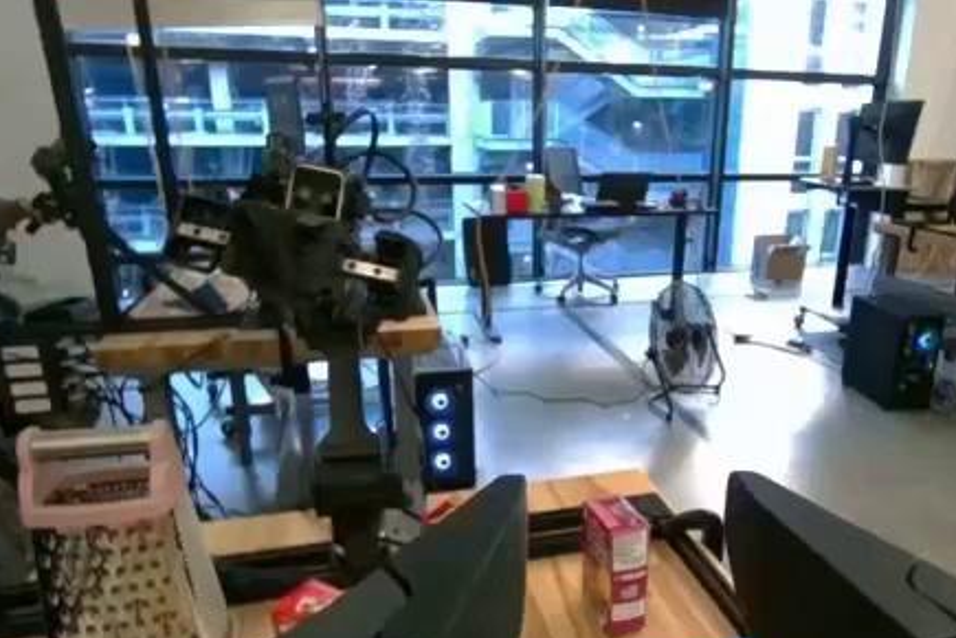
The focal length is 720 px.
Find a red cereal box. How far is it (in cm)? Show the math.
Position in the image: (614, 524)
Edges: (617, 498), (617, 634)
Apparent size = 634 - 498 = 136 px
Real size ≈ 13.8 cm
Distance = focal length * real size / apparent size = 720 * 13.8 / 136 = 73.1 cm
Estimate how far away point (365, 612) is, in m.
0.065
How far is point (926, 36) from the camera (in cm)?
448.5
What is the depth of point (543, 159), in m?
4.467
